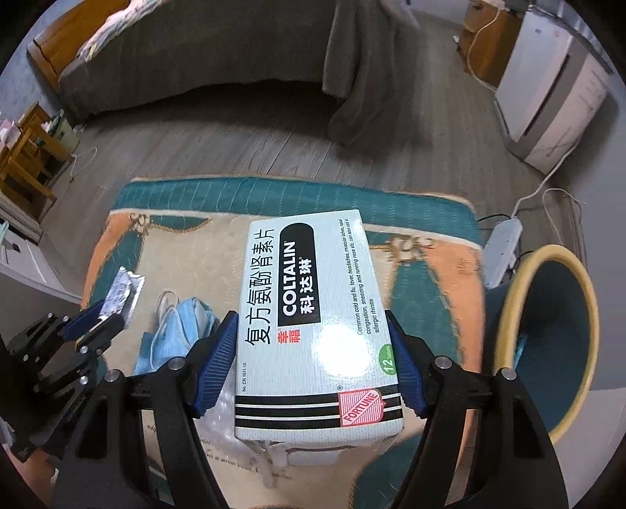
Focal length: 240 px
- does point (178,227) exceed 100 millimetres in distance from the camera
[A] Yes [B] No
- A
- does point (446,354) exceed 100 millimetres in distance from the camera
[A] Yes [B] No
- A
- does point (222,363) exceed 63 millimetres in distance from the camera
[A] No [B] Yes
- B
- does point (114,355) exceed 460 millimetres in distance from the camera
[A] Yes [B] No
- B
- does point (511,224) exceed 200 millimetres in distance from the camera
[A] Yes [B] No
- A
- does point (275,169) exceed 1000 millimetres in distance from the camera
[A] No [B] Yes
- A
